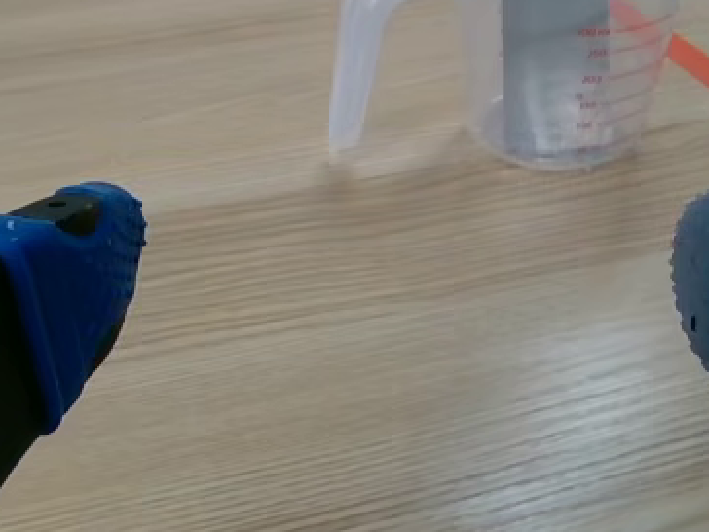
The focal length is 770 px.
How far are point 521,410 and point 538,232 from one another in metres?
0.085

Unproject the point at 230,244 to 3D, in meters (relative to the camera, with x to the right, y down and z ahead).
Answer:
(-0.047, -0.008, 0.289)

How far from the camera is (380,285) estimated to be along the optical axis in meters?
0.268

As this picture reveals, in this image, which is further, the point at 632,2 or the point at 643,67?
the point at 643,67

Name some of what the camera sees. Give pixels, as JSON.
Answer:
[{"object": "strip beaker", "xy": [563, 41]}]

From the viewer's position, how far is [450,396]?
9.03 inches

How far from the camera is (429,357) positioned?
0.241 m

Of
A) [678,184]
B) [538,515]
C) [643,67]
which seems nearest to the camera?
[538,515]

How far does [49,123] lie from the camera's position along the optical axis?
1.205 ft

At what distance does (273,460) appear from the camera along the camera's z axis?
0.214m

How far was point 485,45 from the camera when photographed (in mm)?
281

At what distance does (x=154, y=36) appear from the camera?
445 millimetres

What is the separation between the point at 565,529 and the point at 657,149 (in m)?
0.191

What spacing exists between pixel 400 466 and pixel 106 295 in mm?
121

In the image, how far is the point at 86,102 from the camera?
38.4 centimetres

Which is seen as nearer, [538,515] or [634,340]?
[538,515]

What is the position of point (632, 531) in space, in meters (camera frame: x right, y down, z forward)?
(0.069, 0.066, 0.195)

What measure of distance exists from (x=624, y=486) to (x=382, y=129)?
7.80 inches
